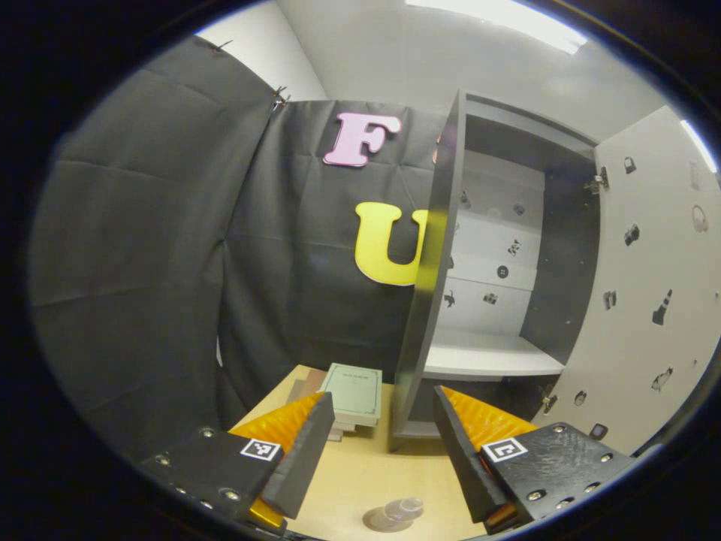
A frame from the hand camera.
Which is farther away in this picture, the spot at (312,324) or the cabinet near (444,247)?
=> The spot at (312,324)
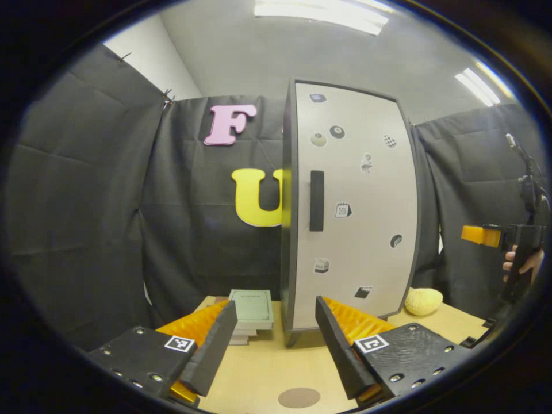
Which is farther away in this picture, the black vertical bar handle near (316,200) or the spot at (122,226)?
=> The spot at (122,226)
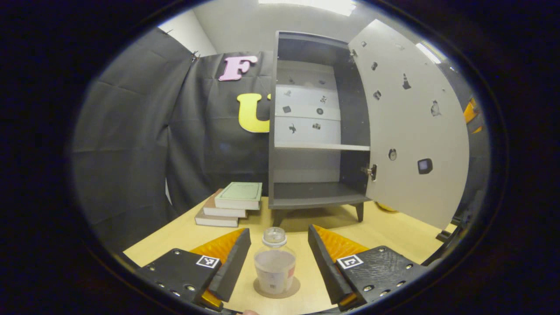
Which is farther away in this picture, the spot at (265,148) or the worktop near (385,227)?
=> The spot at (265,148)
